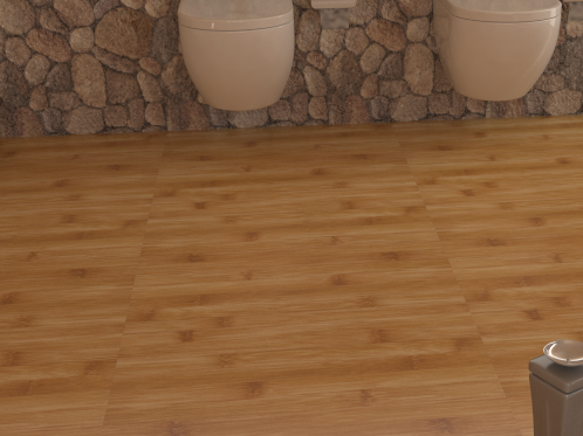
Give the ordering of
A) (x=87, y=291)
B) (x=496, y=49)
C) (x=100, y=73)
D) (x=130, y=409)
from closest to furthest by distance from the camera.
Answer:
(x=130, y=409), (x=87, y=291), (x=496, y=49), (x=100, y=73)

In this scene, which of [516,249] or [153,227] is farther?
[153,227]

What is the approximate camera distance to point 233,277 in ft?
8.99

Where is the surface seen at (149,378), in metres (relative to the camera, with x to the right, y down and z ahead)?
(-0.31, 0.35, 2.29)

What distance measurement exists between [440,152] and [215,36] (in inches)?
34.8

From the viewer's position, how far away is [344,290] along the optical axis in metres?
2.64

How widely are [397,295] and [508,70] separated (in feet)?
3.75

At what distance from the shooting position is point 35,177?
352 cm

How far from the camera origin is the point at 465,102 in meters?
3.90

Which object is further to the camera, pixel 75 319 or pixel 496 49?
pixel 496 49

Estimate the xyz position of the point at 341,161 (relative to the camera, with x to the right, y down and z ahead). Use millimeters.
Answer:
(171, -191, 3555)

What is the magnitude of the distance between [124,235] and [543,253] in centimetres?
119

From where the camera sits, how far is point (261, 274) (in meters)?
2.75

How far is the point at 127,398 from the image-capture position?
7.26 ft

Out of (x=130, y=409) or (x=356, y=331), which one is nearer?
(x=130, y=409)

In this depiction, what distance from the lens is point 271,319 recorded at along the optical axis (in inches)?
98.9

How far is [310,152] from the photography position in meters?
3.66

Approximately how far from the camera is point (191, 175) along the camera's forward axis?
11.4 ft

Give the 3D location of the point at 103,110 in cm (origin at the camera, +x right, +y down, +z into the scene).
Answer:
(-67, -39, 387)

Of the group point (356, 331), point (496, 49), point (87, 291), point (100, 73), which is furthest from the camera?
point (100, 73)

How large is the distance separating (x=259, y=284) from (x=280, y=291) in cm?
7

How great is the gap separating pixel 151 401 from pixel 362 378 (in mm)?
450

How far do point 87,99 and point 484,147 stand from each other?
4.70 feet
